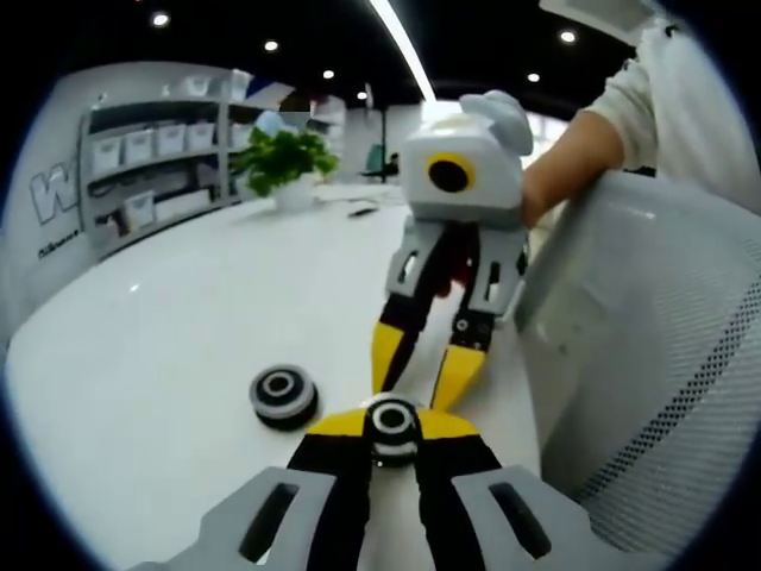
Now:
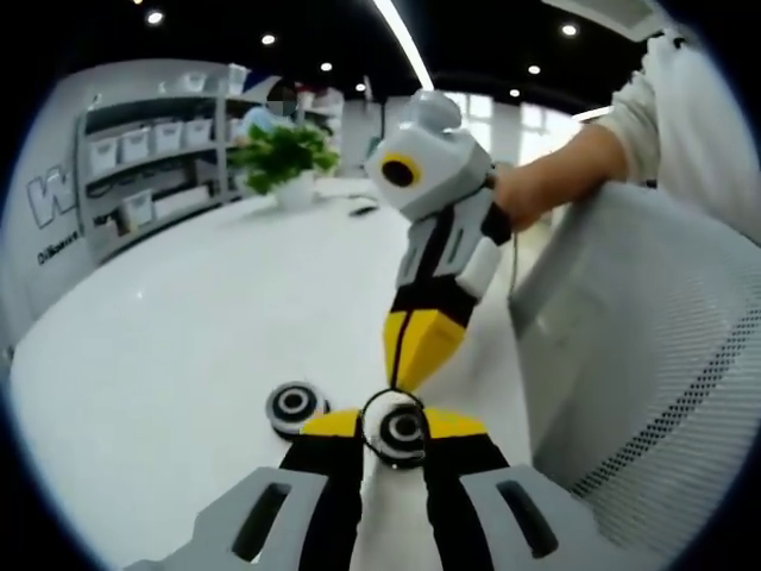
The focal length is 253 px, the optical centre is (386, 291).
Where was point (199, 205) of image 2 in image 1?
[200, 208]
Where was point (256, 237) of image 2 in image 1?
[254, 236]
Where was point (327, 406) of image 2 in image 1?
[315, 389]
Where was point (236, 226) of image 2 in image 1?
[235, 226]
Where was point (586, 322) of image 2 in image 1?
[589, 311]
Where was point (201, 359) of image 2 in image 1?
[191, 347]
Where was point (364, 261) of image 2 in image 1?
[361, 257]
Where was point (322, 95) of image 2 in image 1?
[323, 103]
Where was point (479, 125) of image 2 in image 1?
hidden
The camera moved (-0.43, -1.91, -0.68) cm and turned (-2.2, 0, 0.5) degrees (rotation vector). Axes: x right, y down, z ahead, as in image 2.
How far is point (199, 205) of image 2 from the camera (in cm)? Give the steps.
Same point in image 1: (200, 208)
Lens distortion: too large to triangulate
Estimated depth ≈ 181.6 cm
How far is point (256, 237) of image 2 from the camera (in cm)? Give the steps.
Same point in image 1: (254, 236)
Lens distortion: too large to triangulate
Estimated depth ≈ 52.4 cm
